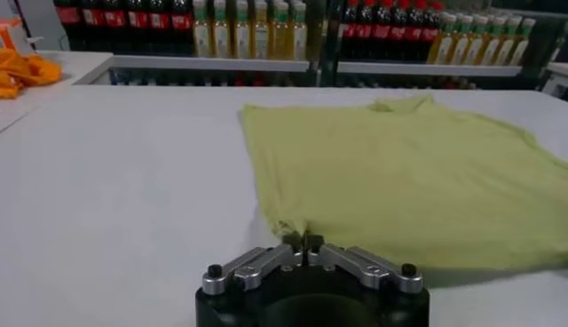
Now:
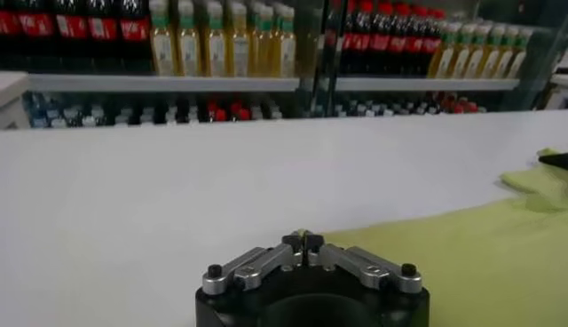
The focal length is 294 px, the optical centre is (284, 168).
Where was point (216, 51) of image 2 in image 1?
[242, 38]
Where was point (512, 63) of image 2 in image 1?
[514, 51]
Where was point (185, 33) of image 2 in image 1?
[218, 24]
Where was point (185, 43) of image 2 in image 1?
[219, 32]
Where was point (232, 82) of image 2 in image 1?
[254, 63]
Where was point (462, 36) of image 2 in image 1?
[461, 26]
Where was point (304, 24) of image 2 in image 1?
[314, 16]
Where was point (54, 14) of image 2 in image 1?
[127, 11]
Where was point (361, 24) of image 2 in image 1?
[364, 15]
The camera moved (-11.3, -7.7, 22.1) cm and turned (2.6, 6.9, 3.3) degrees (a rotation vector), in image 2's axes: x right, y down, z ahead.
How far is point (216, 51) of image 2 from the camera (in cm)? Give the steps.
In image 1: (242, 38)
Lens distortion: small
Corrected for the turn = (242, 38) rotated by (-2.6, -6.9, -3.3) degrees = (199, 54)
Parallax in x = 199 - 216 = -17 px
Pixels from centre = 199 - 284 = -85 px
Depth = (focal length * move right - pixels from centre * move ahead) / parallax = (294 * (-11.3) - (-85) * 22.1) / (-17) = (-3322.2 - (-1878.5)) / (-17) = -1443.7 / (-17) = 84.9 cm
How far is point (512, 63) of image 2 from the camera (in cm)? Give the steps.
In image 1: (514, 51)
Lens distortion: small
Corrected for the turn = (514, 51) rotated by (-2.6, -6.9, -3.3) degrees = (453, 64)
Parallax in x = 453 - 512 = -59 px
Pixels from centre = 453 - 284 = 169 px
Depth = (focal length * move right - pixels from centre * move ahead) / parallax = (294 * (-11.3) - 169 * 22.1) / (-59) = (-3322.2 - 3734.9) / (-59) = -7057.1 / (-59) = 119.6 cm
